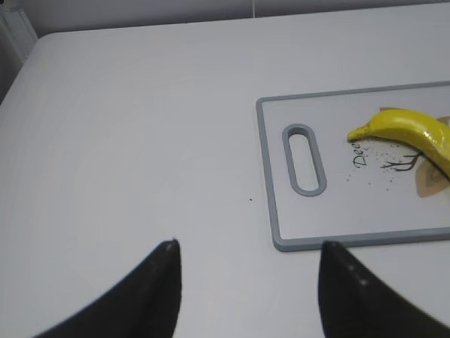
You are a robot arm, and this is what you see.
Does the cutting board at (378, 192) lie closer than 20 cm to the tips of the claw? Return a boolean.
false
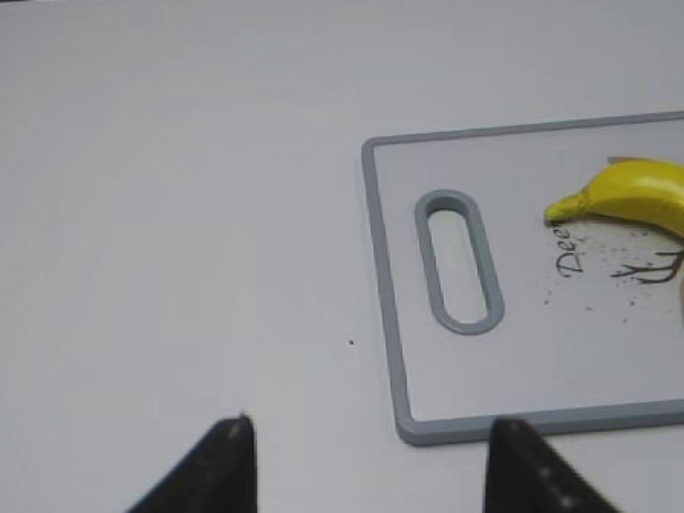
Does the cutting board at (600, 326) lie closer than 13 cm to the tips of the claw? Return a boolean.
false
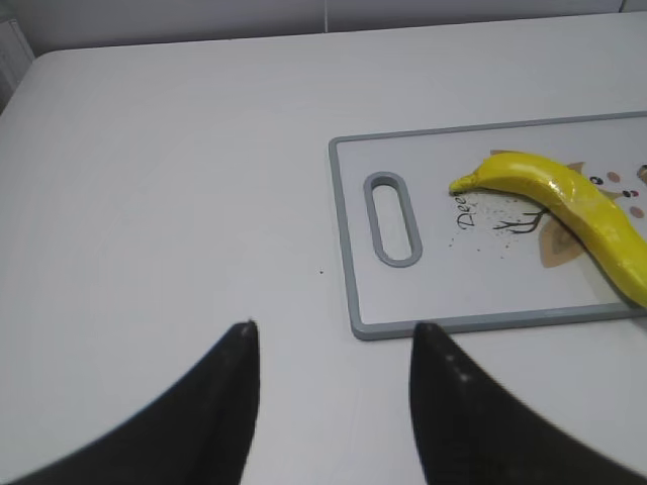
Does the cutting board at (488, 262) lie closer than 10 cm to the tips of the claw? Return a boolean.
false
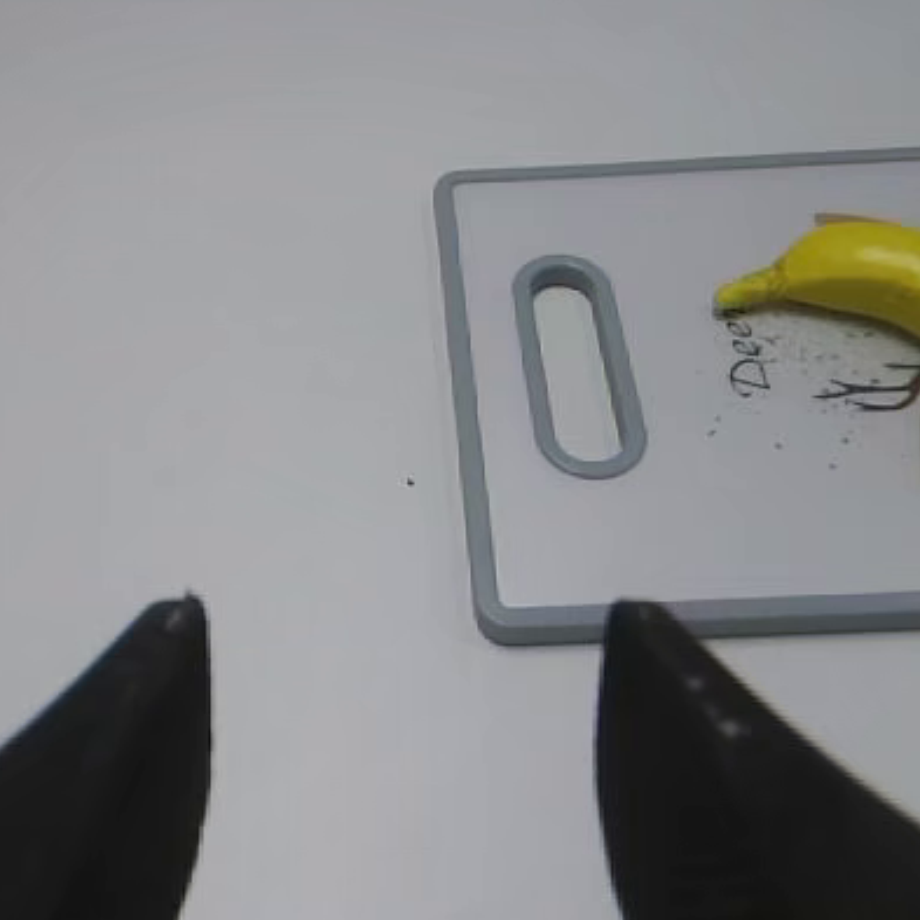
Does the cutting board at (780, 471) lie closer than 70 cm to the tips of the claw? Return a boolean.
true
